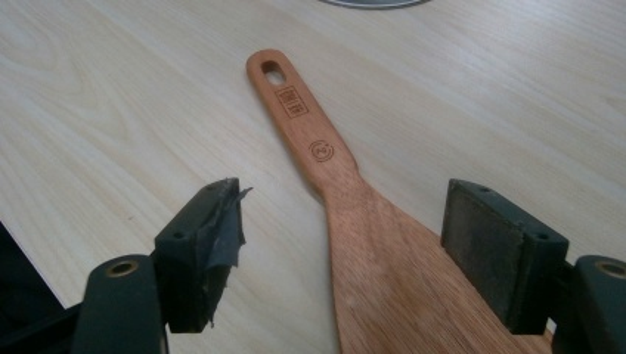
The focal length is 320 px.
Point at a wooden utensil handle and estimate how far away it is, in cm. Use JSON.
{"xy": [318, 148], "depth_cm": 15.3}
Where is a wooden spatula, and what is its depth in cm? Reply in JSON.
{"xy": [411, 309], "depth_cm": 12.0}
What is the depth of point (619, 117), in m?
0.17
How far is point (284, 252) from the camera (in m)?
0.14
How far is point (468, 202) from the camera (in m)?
0.09
